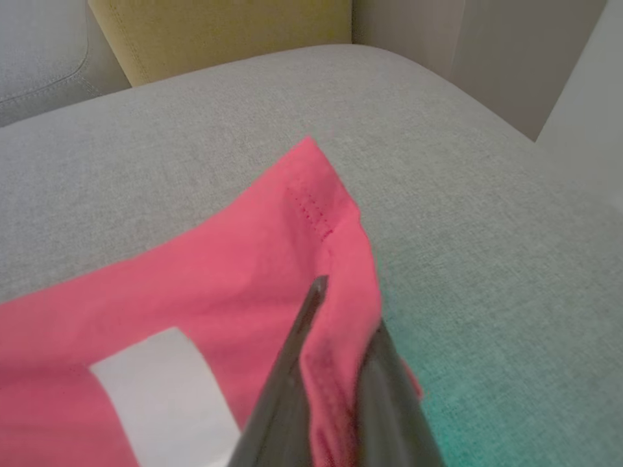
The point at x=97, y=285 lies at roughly 15.0 cm from the camera.
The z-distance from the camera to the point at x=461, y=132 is 22.2 cm.
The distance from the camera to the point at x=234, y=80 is 28.7 cm.
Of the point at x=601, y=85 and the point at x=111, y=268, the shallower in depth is the point at x=111, y=268.
